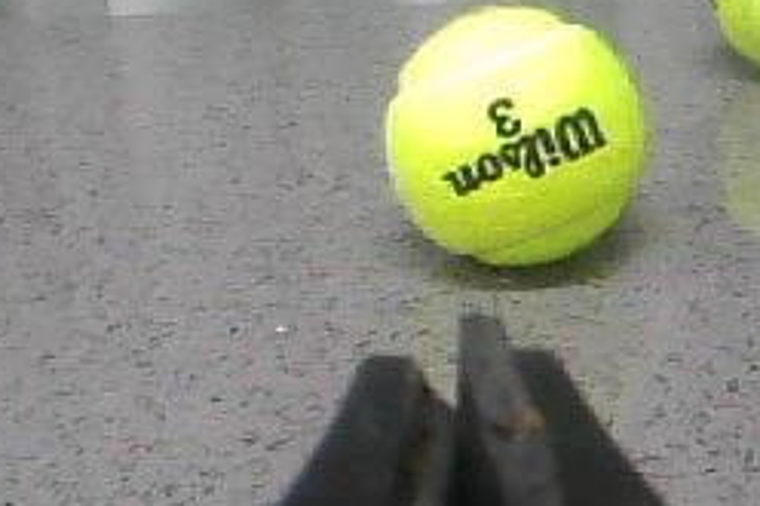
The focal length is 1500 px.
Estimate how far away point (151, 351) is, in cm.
36.6
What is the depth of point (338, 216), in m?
0.441
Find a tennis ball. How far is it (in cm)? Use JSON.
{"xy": [513, 115], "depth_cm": 36.6}
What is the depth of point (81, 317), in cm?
38.7
